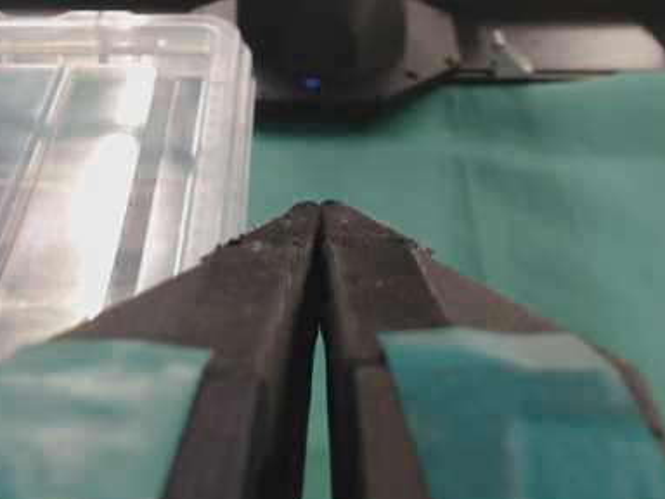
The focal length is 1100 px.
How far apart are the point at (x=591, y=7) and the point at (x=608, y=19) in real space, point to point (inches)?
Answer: 0.7
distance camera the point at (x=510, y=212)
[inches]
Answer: 27.1
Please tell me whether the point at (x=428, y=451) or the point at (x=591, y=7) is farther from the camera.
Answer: point at (x=591, y=7)
